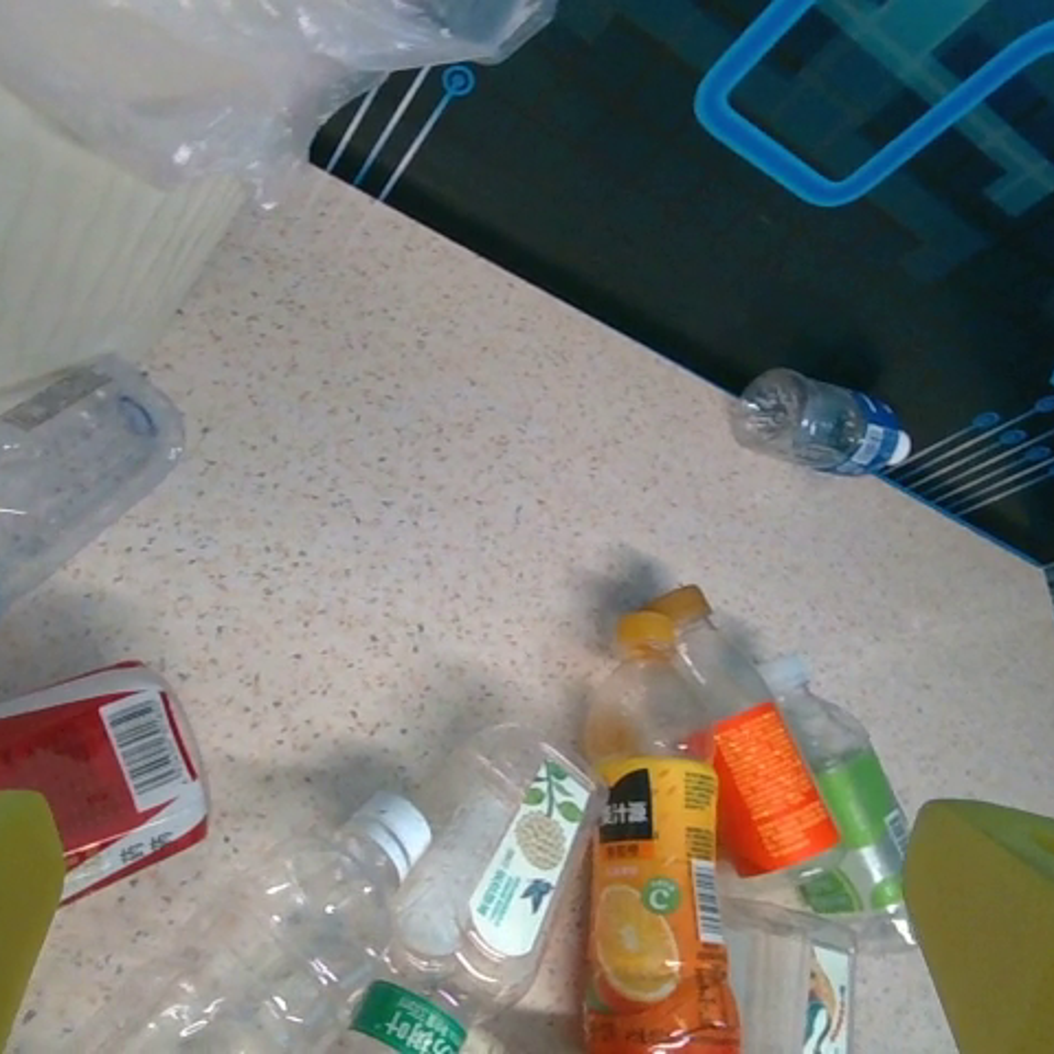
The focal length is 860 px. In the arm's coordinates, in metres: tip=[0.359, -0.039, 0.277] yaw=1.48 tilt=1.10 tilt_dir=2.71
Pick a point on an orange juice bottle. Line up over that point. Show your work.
Orange juice bottle: at (659, 998)
Going straight down, the gripper lands at: (50, 951)
Error right in the picture ≈ 0.220 m
Error up in the picture ≈ -0.009 m
Picture right, in the arm's axes = (cos(yaw), sin(yaw)) = (cos(1.48), sin(1.48)) = (0.091, 0.996)
Picture up, in the arm's axes = (-sin(yaw), cos(yaw)) = (-0.996, 0.091)
Move = error right × picture right + error up × picture up = 0.220 × (0.091, 0.996) + (-0.009) × (-0.996, 0.091) = (0.029, 0.218) m
Goal = tip + move = (0.359, -0.039) + (0.029, 0.218) = (0.388, 0.179) m
Distance to move = √(0.029² + 0.218²) = 0.220 m
Lined up already (within 0.02 m)? 0.220 ≥ 0.02, so no
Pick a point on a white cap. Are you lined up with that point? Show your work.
White cap: at (387, 817)
Going straight down, the gripper lands at: (50, 951)
Error right in the picture ≈ 0.102 m
Error up in the picture ≈ 0.049 m
Picture right, in the arm's axes = (cos(yaw), sin(yaw)) = (cos(1.48), sin(1.48)) = (0.091, 0.996)
Picture up, in the arm's axes = (-sin(yaw), cos(yaw)) = (-0.996, 0.091)
Move = error right × picture right + error up × picture up = 0.102 × (0.091, 0.996) + 0.049 × (-0.996, 0.091) = (-0.040, 0.106) m
Goal = tip + move = (0.359, -0.039) + (-0.040, 0.106) = (0.319, 0.067) m
Distance to move = √((-0.040)² + 0.106²) = 0.113 m
Lined up (within 0.02 m)? 0.113 ≥ 0.02, so no
